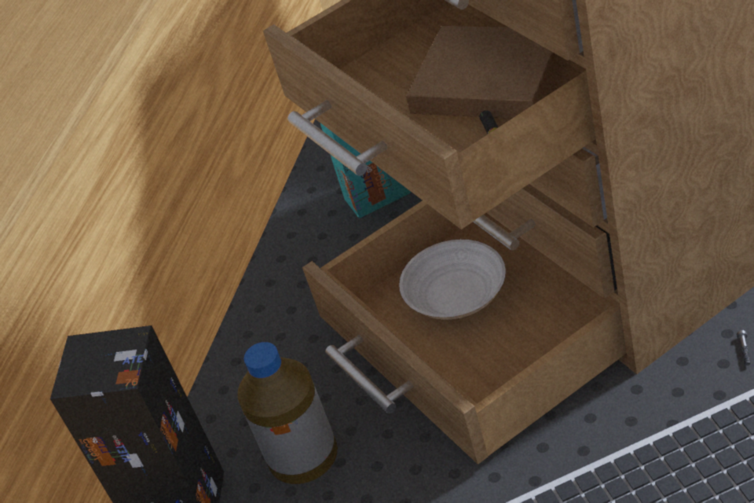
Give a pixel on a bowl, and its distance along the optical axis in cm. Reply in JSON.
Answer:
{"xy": [452, 279], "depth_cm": 136.0}

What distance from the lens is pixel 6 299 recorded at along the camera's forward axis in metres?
1.416

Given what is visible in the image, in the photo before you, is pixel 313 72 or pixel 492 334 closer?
pixel 313 72

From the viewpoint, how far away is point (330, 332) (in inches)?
53.97

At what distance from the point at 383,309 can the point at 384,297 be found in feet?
0.054

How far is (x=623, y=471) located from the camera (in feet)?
3.771

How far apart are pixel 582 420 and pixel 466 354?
0.134 m

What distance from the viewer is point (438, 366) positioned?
128.6 cm

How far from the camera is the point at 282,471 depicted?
4.035ft

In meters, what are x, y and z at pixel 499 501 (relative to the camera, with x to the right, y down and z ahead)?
(0.108, 0.219, 1.176)

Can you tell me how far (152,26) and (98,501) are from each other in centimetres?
58.7

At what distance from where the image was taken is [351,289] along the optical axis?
53.74 inches

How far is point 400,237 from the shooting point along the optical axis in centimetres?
137.0

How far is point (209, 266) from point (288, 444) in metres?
0.685

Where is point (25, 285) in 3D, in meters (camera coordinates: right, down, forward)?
(-0.379, 0.037, 1.447)

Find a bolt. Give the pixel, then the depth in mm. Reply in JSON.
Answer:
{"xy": [744, 346], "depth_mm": 1230}

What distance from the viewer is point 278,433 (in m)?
1.188

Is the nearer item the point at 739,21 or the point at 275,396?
the point at 739,21

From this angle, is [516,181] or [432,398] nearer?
[516,181]
